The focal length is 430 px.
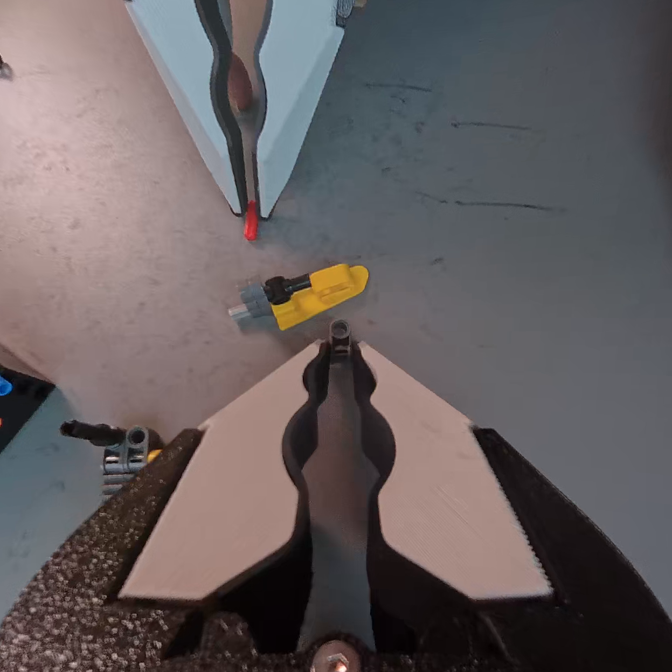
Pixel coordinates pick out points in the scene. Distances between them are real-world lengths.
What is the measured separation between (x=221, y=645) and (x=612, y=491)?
139 millimetres

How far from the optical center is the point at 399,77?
202mm

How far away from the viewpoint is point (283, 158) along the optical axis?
0.162 meters

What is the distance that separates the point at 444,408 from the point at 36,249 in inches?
6.75

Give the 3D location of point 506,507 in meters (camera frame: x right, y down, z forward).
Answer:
(0.031, 0.031, 0.074)

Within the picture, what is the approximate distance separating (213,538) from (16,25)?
0.850 ft

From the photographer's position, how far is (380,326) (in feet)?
0.536

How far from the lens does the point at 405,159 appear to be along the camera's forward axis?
0.188 m

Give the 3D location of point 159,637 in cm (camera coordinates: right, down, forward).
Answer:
(-2.4, 4.1, 5.4)

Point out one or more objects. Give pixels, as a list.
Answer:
- small grey connector [340,335]

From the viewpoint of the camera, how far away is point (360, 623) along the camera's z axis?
0.419ft

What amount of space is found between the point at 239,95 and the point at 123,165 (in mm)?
56

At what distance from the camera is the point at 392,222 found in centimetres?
17.8

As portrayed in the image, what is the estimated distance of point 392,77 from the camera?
7.97 inches

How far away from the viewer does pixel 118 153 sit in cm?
19.5
